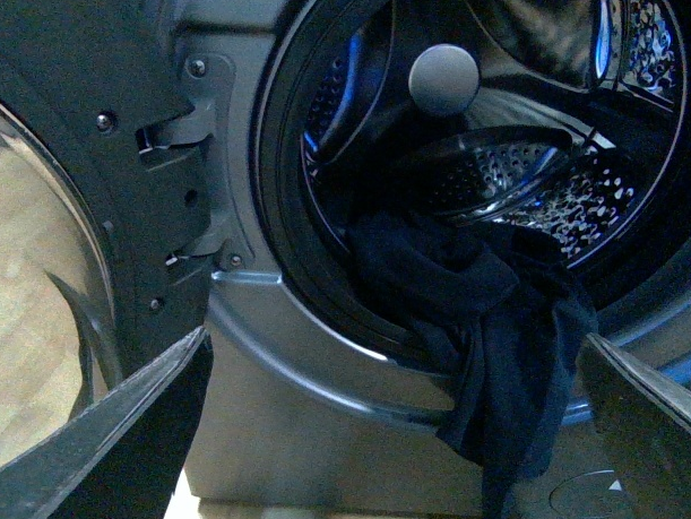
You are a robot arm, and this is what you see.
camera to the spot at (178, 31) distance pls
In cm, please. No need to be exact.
Somewhere near 26 centimetres.
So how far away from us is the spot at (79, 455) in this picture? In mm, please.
Approximately 63 millimetres.
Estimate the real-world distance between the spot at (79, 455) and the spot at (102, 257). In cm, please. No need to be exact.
It's about 19 centimetres.
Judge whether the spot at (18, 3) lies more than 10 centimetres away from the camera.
Yes.
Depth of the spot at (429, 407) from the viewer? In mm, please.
428 millimetres.
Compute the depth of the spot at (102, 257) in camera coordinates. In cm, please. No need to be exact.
23 centimetres or so.
